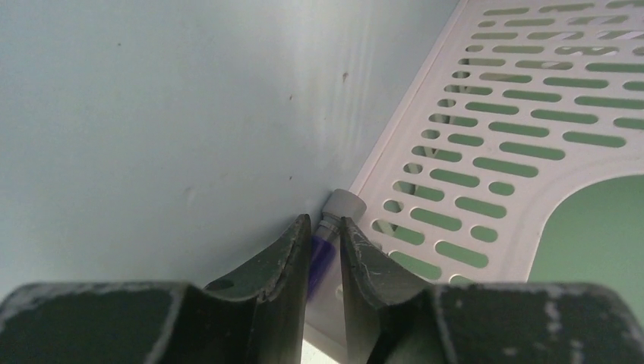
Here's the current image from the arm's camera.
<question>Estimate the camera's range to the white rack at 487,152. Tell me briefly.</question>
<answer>Looks like 0.160 meters.</answer>
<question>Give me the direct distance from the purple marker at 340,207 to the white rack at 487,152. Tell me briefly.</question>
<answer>Somewhere around 0.078 meters.</answer>
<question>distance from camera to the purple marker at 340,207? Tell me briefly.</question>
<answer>Maybe 0.156 meters.</answer>
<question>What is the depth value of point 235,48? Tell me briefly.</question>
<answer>Around 0.102 meters.</answer>
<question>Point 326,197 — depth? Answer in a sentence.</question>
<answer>It's 0.163 meters away.</answer>
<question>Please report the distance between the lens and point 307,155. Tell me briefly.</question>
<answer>0.143 meters, roughly.</answer>
